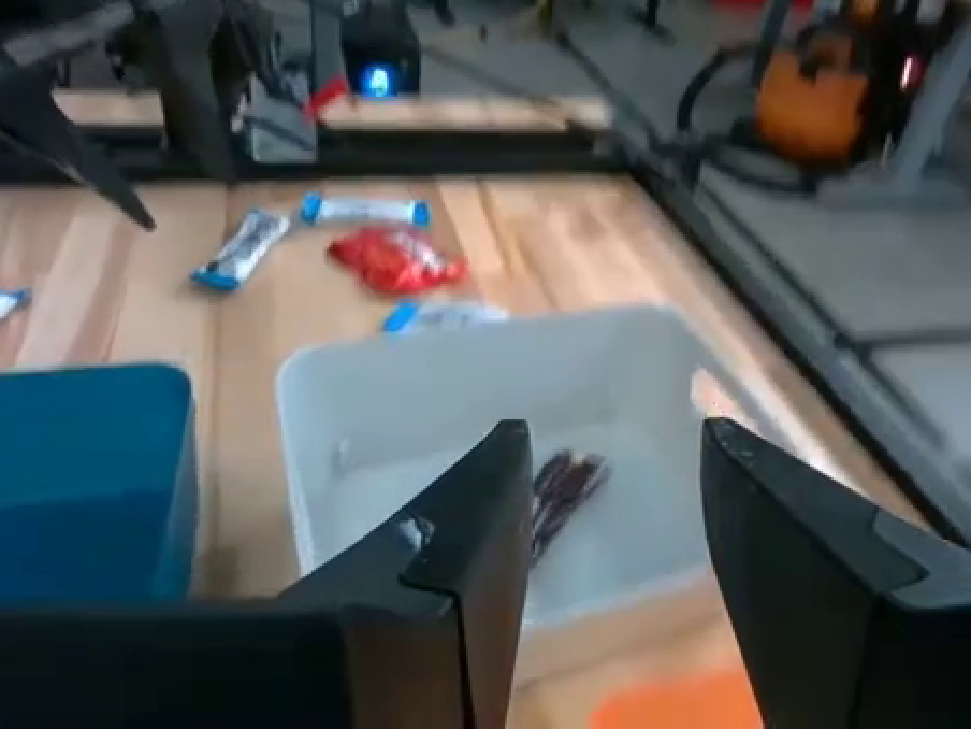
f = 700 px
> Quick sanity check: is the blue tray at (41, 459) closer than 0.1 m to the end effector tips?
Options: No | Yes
No
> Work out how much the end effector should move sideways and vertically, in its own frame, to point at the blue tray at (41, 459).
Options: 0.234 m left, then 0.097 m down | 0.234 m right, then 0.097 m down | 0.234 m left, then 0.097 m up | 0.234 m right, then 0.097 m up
0.234 m left, then 0.097 m down
